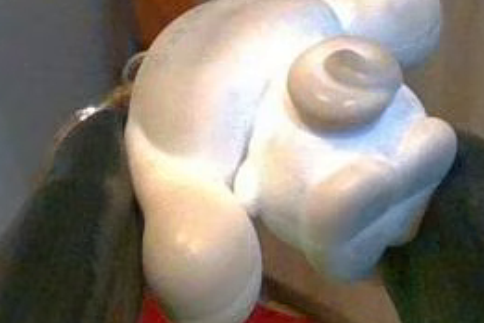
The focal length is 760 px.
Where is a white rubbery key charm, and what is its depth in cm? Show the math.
Position in the image: (288, 136)
Edges: (131, 184), (447, 124)
Size in the image = sqrt((447 - 131)^2 + (184 - 124)^2) = 322 px
Actual size: about 3.5 cm
Depth = focal length * actual size / size in the image = 760 * 3.5 / 322 = 8.3 cm
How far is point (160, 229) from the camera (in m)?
0.08
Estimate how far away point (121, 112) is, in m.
0.10
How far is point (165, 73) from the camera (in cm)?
8.7
